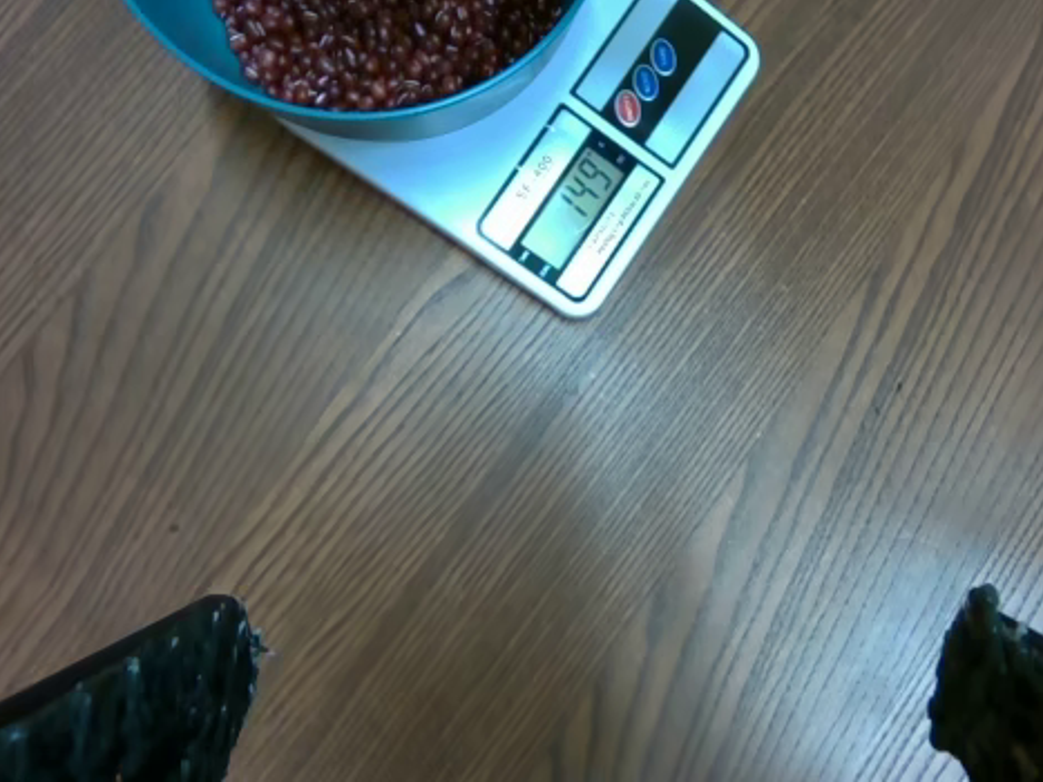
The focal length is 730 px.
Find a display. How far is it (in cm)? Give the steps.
Location: (588, 186)
Edge pixels: (541, 256), (606, 159)
Apparent span = √((606 − 541)² + (256 − 159)²) = 117 px
True span ≈ 5.1 cm
Depth = focal length × true span ÷ apparent span = 730 × 5.1 ÷ 117 = 31.8 cm
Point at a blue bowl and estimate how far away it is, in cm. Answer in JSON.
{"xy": [182, 32], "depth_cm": 24.0}
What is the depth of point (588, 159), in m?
0.313
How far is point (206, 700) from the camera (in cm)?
8.5
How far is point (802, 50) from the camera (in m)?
0.346
